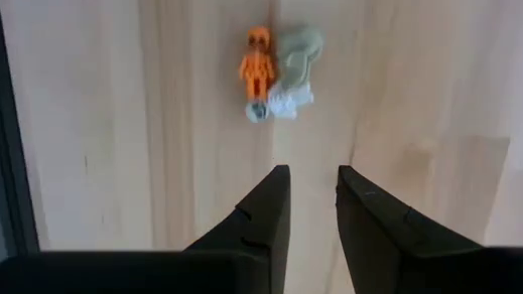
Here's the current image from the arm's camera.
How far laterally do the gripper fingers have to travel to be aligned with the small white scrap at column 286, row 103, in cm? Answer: left: 1.1 cm
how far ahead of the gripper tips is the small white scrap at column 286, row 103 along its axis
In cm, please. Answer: 6.2 cm
